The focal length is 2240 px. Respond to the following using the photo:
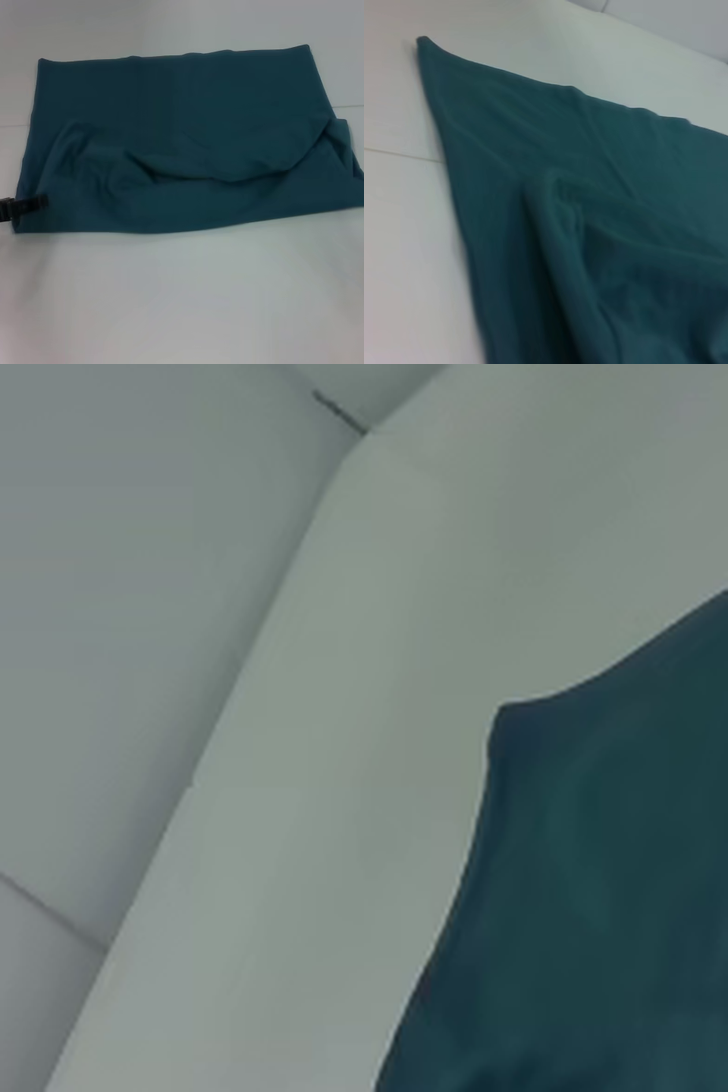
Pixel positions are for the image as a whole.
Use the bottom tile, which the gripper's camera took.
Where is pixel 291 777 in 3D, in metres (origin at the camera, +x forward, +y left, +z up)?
(1.056, 0.034, -0.024)

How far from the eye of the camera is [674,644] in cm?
77.6

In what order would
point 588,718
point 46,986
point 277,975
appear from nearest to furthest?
point 588,718 → point 277,975 → point 46,986

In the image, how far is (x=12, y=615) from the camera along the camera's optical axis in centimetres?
115.2

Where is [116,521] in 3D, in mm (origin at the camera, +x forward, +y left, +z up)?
(1198, 132, 111)

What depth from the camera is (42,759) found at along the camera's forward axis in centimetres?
114.3

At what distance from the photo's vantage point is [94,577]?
118.4 centimetres

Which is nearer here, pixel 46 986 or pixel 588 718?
pixel 588 718

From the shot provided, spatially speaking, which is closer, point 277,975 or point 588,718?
point 588,718

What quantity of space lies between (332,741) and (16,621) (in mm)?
214

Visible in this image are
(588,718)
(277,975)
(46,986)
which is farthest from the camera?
(46,986)

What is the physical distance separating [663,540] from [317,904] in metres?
0.207

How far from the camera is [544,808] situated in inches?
30.87

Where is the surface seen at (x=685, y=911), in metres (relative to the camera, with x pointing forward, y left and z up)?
(0.659, -0.092, -0.053)

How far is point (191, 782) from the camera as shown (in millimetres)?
1188

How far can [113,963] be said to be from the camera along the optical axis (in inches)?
44.14

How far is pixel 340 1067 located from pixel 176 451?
515 mm

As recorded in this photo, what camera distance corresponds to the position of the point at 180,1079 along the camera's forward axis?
3.074ft

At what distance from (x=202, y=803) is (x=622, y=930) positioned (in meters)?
0.500

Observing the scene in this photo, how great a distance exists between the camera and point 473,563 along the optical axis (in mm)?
1013

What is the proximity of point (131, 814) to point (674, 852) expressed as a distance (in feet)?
1.718

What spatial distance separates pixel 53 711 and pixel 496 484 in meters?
0.265
